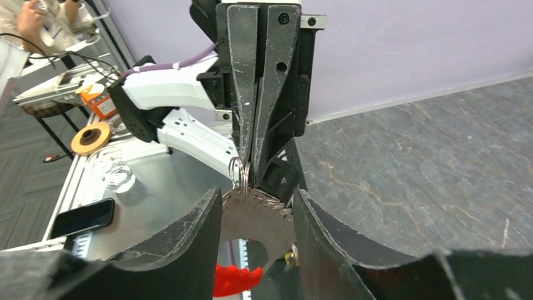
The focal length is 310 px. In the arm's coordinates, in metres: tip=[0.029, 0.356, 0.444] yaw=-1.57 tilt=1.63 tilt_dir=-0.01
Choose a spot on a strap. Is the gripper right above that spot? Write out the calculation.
Strap: pixel (256, 198)
Going straight down, the gripper lands: below the image
Gap right in the image ≈ -0.007 m
Gap up in the image ≈ 0.023 m
Image right, in the arm's axes = (cos(yaw), sin(yaw)) = (cos(-1.57), sin(-1.57)) = (0.001, -1.000)
Image up, in the arm's axes = (-sin(yaw), cos(yaw)) = (1.000, 0.001)
Move = gap right × image right + gap up × image up = -0.007 × (0.001, -1.000) + 0.023 × (1.000, 0.001) = (0.023, 0.007) m
New position = tip + move = (0.029, 0.356) + (0.023, 0.007) = (0.052, 0.363) m
Length of the move = √(0.023² + 0.007²) = 0.024 m
Lined up (within 0.02 m)? 0.024 ≥ 0.02, so no
